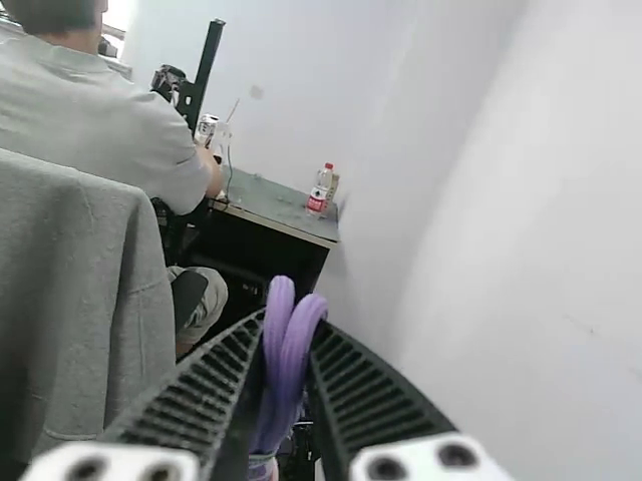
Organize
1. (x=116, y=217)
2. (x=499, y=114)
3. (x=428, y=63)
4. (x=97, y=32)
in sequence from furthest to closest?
(x=428, y=63)
(x=499, y=114)
(x=97, y=32)
(x=116, y=217)

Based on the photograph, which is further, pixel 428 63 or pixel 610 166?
pixel 428 63

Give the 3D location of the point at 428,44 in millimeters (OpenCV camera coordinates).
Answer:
(398, -676, 1607)

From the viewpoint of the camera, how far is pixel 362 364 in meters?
0.105

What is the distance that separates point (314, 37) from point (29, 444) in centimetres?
158.1

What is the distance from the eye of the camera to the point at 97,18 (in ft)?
2.382

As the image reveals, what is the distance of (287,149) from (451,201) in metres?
0.798

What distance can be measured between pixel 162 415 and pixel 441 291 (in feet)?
3.718

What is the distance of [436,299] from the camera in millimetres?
1170

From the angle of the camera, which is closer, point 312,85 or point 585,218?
point 585,218

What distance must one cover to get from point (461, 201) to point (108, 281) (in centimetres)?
91.7

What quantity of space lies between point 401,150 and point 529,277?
0.852 meters

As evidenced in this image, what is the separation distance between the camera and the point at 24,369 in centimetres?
59.1

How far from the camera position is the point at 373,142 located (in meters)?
1.808

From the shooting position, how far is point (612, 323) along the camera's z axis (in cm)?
65.9

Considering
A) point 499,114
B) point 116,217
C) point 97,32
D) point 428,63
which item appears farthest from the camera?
point 428,63

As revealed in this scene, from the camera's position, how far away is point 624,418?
594mm

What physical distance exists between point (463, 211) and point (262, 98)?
982mm

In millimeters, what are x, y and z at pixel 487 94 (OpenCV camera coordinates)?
(469, -389, 1252)

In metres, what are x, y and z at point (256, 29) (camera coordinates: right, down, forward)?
(-0.225, -0.784, 1.728)

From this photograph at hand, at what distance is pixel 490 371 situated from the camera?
2.909ft

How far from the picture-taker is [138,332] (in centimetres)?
61.2

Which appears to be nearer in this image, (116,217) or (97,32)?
(116,217)
